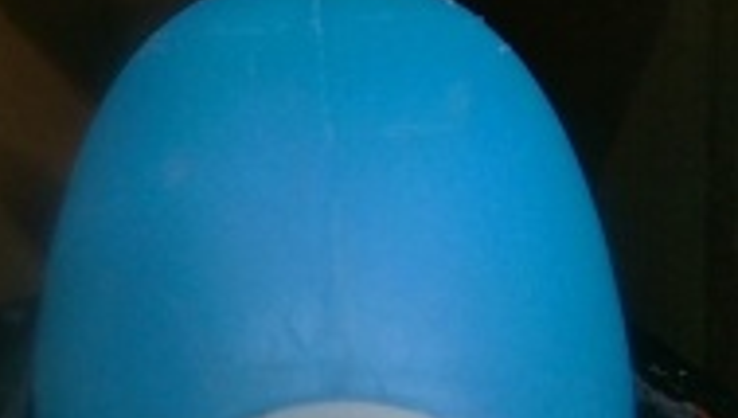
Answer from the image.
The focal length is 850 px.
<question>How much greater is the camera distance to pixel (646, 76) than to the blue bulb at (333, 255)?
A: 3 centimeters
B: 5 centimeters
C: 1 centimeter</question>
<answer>B</answer>
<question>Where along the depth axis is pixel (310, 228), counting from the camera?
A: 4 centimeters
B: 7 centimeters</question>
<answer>B</answer>
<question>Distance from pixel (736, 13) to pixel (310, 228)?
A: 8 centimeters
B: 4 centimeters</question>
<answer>B</answer>
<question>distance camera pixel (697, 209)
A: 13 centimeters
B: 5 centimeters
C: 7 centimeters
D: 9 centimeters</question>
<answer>D</answer>
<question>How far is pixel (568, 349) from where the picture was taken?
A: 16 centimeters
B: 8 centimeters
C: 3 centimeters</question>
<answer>B</answer>
